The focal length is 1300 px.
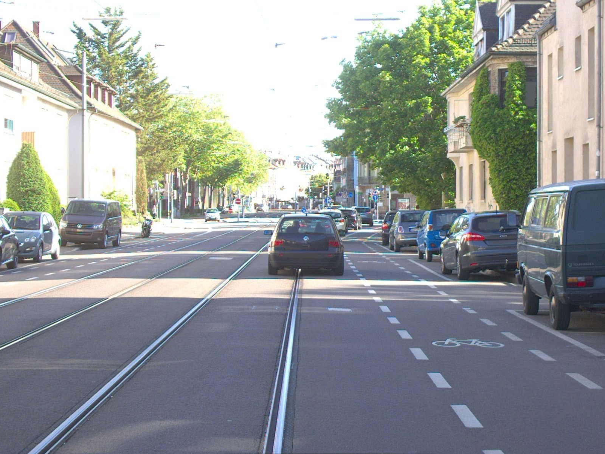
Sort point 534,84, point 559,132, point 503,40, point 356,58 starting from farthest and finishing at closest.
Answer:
point 356,58 → point 503,40 → point 534,84 → point 559,132

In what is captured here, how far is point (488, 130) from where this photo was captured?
45.8 m

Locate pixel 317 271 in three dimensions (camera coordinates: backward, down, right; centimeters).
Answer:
(-2867, 99, 32)

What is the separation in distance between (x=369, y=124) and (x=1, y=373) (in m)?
53.2

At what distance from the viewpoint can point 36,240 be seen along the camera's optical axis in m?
37.9

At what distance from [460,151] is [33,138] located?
789 inches

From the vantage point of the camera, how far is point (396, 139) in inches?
2518

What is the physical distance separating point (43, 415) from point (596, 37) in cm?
2469

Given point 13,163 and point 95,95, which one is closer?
point 13,163

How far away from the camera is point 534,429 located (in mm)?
9197

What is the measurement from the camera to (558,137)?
36.8m

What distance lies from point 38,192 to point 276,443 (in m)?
47.8

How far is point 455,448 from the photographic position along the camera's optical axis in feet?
27.7

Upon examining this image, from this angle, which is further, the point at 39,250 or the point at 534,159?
the point at 534,159

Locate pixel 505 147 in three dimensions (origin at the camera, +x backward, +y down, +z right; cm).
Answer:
(-4518, -276, 709)

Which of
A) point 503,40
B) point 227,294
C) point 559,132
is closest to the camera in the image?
point 227,294

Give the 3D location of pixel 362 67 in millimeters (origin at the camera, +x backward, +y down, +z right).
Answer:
(-66956, -8184, 3084)

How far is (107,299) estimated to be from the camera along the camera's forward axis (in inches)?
857

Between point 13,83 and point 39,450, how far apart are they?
165 feet

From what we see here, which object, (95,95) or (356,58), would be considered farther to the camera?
(95,95)

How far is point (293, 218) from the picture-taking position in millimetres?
28524

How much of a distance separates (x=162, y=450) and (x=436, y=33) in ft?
185

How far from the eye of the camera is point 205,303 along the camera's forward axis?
21049 millimetres
